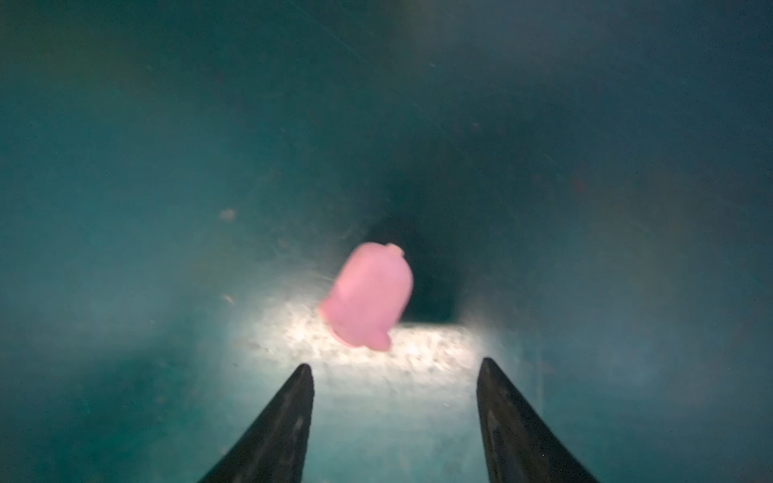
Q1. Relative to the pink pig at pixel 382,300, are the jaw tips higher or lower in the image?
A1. lower

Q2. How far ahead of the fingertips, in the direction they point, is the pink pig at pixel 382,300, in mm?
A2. 26

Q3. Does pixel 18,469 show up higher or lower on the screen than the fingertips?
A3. lower

